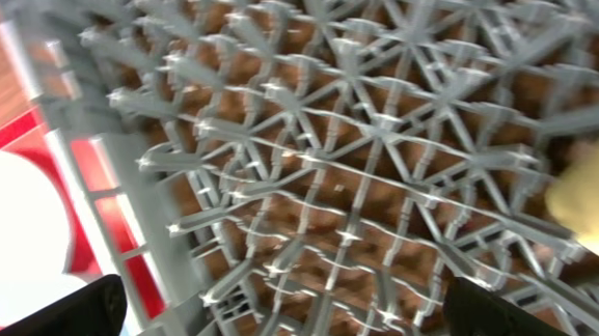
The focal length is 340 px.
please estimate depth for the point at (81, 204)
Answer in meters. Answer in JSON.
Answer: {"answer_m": 0.233}
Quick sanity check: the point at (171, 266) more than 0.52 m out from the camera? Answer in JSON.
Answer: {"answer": false}
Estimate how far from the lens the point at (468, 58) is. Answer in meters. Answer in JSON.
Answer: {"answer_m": 0.267}
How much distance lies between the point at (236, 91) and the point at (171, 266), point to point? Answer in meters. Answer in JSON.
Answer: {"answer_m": 0.162}
